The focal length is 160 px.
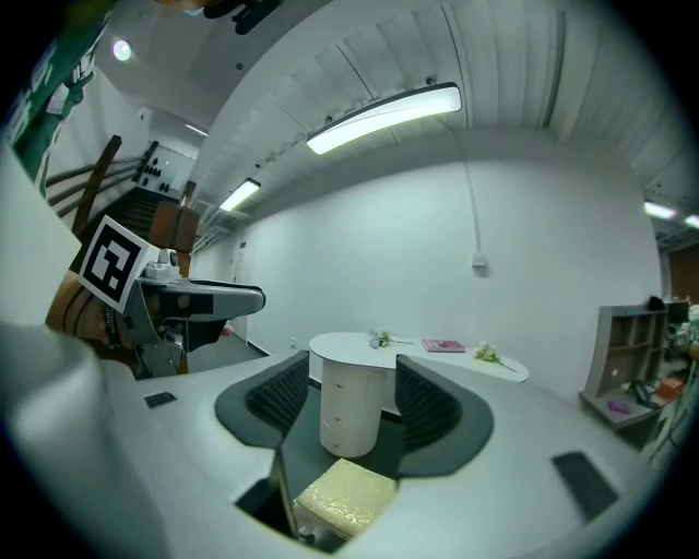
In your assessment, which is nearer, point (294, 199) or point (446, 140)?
point (446, 140)

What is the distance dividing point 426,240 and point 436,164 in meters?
0.685

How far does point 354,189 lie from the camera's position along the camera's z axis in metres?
1.499

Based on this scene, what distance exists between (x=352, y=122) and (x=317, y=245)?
43.53 inches

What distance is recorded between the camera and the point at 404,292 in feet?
3.752

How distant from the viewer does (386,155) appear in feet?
4.539

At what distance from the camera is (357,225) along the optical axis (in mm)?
1422

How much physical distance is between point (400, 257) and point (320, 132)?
3.787ft

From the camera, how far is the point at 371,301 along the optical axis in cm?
125.7

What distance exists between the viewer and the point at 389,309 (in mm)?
1179

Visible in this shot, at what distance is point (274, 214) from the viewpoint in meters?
2.190

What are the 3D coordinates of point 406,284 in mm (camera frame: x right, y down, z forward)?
(388, 62, 1143)

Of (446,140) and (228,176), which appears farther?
(228,176)

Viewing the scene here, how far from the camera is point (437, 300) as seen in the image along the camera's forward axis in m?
1.024

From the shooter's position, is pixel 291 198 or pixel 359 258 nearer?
pixel 359 258

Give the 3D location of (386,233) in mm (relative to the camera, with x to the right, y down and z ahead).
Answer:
(268, -339, 1276)

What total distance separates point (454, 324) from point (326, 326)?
1.038 m
